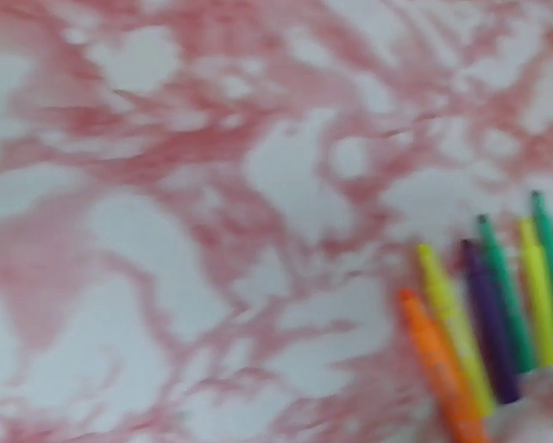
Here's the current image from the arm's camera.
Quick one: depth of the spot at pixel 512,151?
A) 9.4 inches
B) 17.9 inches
B)
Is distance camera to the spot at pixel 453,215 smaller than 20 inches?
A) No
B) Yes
B)
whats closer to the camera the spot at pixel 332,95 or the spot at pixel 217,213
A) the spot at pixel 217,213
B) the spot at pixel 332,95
A)
